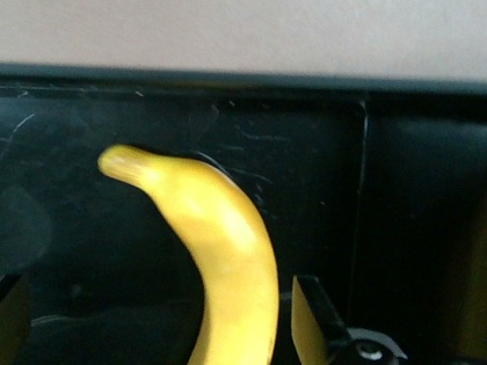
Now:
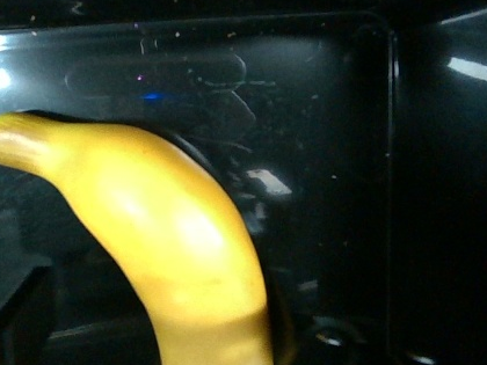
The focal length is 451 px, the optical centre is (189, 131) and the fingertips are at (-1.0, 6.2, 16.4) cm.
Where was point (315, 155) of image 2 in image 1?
[312, 188]
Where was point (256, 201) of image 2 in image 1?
[271, 214]
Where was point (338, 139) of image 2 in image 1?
[327, 179]
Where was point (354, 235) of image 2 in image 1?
[332, 243]
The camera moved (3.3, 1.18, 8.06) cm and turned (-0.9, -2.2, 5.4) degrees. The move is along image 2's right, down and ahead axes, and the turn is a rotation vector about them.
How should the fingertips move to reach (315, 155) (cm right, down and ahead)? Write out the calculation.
In image 1: (312, 188)
Lens distortion: small
Corrected for the turn = (312, 188) rotated by (0.9, 2.2, -5.4) degrees = (335, 169)
Parallax in x = 335 - 315 = 20 px
Pixels from centre = 335 - 189 = 146 px
Depth = (focal length * move right - pixels from centre * move ahead) / parallax = (451 * 3.3 - 146 * 8.06) / 20 = (1488.3 - 1176.76) / 20 = 311.54 / 20 = 15.6 cm
Right of the camera = (x - centre x) * depth / focal length = (315 - 189) * 15.6 / 451 = 4.4 cm
Down from the camera = (y - centre y) * depth / focal length = (155 - 131) * 15.6 / 451 = 0.8 cm
Offset = (right, down, depth) - fingertips = (4.4, 0.8, 15.6) - (-1.0, 6.2, 16.4) = (5.4, -5.4, -0.8) cm
Between the fingers? no
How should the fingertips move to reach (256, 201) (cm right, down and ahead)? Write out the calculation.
In image 1: (271, 214)
Lens distortion: small
Corrected for the turn = (271, 214) rotated by (0.9, 2.2, -5.4) degrees = (296, 198)
Parallax in x = 296 - 256 = 40 px
Pixels from centre = 296 - 189 = 107 px
Depth = (focal length * move right - pixels from centre * move ahead) / parallax = (451 * 3.3 - 107 * 8.06) / 40 = (1488.3 - 862.42) / 40 = 625.88 / 40 = 15.6 cm
Right of the camera = (x - centre x) * depth / focal length = (256 - 189) * 15.6 / 451 = 2.3 cm
Down from the camera = (y - centre y) * depth / focal length = (201 - 131) * 15.6 / 451 = 2.4 cm
Offset = (right, down, depth) - fingertips = (2.3, 2.4, 15.6) - (-1.0, 6.2, 16.4) = (3.3, -3.8, -0.8) cm
Between the fingers? no
